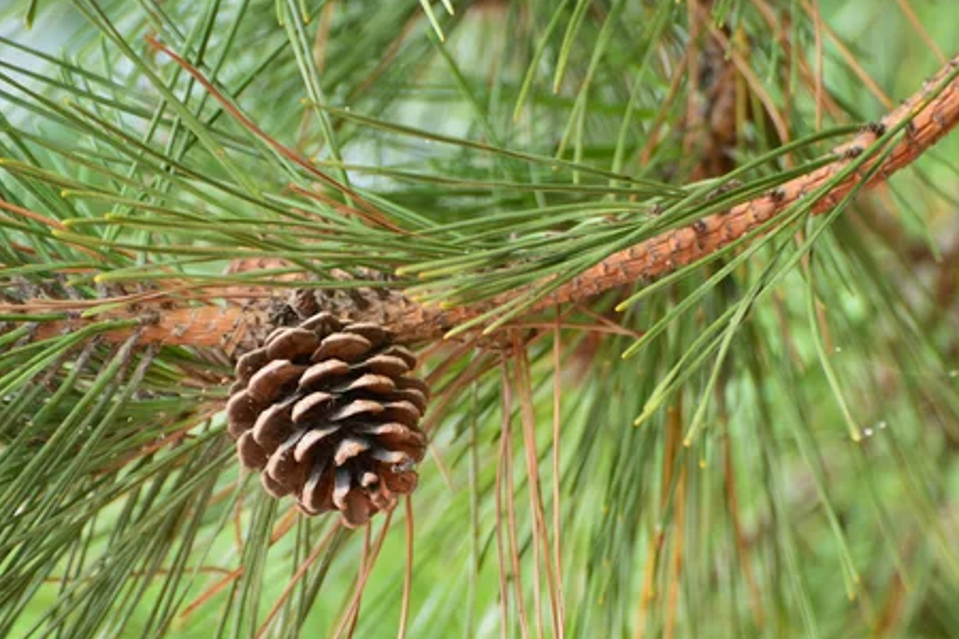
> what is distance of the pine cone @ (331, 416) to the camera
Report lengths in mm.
approx. 520 mm
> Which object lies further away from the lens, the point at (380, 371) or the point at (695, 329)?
the point at (695, 329)
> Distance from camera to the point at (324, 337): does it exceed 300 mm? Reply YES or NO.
YES
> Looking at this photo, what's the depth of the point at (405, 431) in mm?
approx. 519 mm
